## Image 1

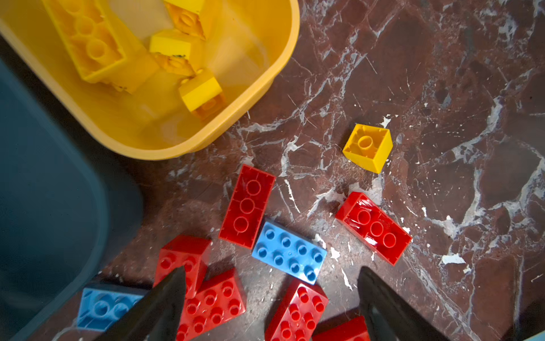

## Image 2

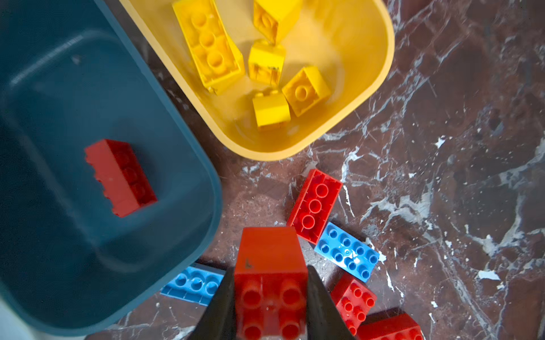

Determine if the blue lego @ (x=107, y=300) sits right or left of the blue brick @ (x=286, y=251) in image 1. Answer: Left.
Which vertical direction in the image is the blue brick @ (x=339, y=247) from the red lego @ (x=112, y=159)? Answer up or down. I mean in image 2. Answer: Down.
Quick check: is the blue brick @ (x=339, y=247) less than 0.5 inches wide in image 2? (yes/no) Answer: No.
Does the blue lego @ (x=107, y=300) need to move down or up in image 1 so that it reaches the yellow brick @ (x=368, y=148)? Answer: Up.
